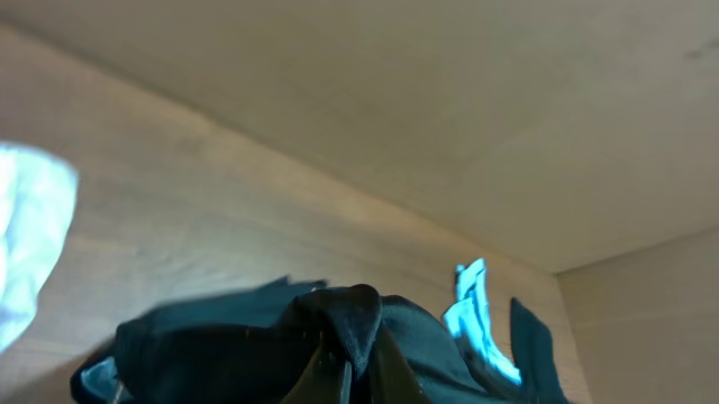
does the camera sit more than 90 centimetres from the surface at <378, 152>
no
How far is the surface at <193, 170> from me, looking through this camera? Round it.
approximately 56 centimetres
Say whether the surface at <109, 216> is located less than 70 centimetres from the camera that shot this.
yes
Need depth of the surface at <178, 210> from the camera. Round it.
approximately 51 centimetres
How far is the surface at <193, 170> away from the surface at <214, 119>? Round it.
approximately 11 centimetres
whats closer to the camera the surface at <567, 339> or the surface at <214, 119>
the surface at <214, 119>
